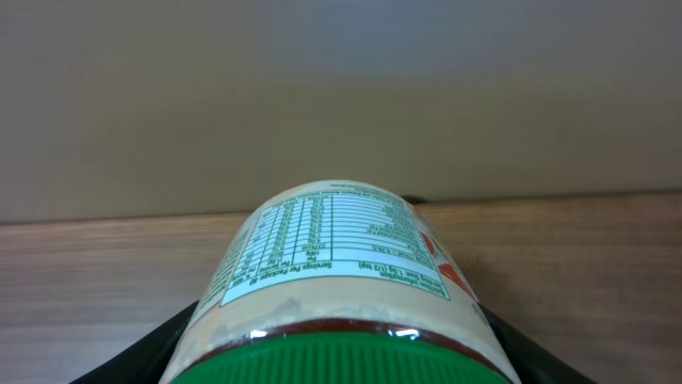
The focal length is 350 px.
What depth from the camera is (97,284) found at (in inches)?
11.15

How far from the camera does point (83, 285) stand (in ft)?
0.932

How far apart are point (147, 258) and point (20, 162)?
121mm

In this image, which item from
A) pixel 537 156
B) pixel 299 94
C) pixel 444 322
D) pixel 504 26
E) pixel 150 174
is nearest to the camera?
pixel 444 322

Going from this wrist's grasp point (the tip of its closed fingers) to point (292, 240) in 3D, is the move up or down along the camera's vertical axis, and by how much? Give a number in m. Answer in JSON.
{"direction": "up", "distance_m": 0.024}

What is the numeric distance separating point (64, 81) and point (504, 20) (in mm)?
253

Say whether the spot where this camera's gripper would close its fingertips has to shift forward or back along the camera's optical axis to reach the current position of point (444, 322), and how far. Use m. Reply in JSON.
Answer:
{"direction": "back", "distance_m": 0.033}

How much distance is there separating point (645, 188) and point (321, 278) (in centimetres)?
32.1

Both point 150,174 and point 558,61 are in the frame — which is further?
point 150,174

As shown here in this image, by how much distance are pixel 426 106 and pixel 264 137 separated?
110 mm

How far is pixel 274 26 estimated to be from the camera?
177 mm

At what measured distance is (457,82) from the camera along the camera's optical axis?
0.200 m

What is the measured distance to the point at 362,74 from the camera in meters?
0.198

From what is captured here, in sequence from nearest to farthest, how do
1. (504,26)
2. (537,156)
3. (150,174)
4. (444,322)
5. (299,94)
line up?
(444,322) → (504,26) → (299,94) → (537,156) → (150,174)

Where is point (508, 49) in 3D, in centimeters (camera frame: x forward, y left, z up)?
(18.3, -9.1, 7.6)

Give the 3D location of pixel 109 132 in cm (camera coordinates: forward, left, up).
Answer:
(24.1, 16.1, 4.1)

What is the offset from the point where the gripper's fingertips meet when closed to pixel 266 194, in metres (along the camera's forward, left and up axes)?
(0.197, 0.059, 0.032)

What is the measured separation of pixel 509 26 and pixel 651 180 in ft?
0.634

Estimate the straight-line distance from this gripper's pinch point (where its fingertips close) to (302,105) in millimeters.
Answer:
153

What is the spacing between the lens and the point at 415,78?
7.84 inches

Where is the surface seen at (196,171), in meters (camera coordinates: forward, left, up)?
(0.270, 0.110, 0.016)

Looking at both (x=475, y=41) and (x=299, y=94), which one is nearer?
(x=475, y=41)

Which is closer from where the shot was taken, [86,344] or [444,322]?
[444,322]

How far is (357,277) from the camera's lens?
6.3 centimetres

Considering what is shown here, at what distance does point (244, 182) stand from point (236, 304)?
225mm

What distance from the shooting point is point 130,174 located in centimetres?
27.6

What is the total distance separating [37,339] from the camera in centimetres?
26.1
